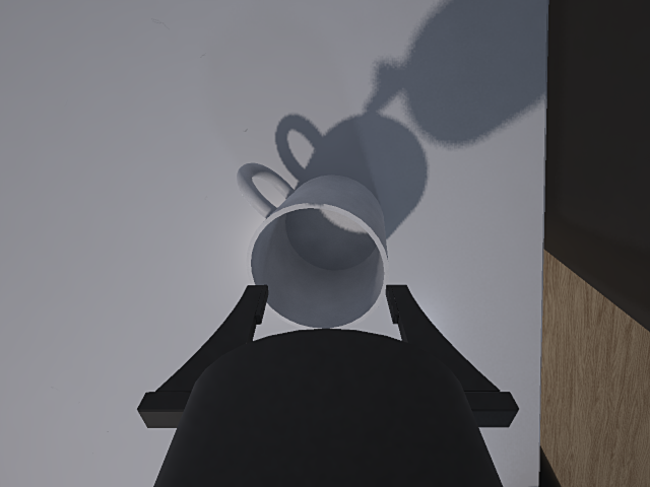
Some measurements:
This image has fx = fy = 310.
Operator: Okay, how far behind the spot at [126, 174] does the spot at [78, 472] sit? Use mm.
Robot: 218
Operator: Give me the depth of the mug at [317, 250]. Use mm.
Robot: 276
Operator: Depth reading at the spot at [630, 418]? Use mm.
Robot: 1392
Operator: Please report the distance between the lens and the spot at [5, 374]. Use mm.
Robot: 424
